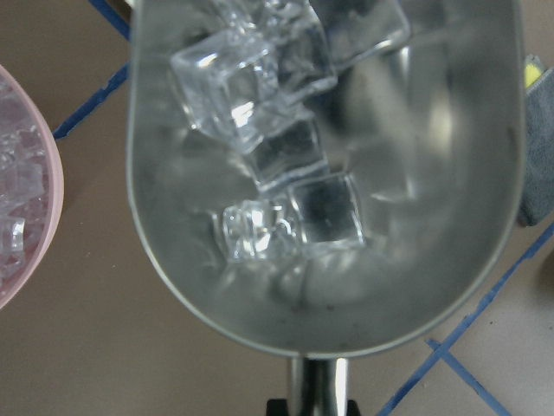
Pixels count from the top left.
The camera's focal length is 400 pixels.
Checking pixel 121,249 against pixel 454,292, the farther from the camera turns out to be pixel 121,249.
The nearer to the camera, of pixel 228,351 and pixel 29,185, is pixel 29,185.
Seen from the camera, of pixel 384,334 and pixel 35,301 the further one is pixel 35,301.
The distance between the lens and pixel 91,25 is 323 mm.
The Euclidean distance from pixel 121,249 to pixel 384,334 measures 268 mm.
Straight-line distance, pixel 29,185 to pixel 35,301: 117 mm.
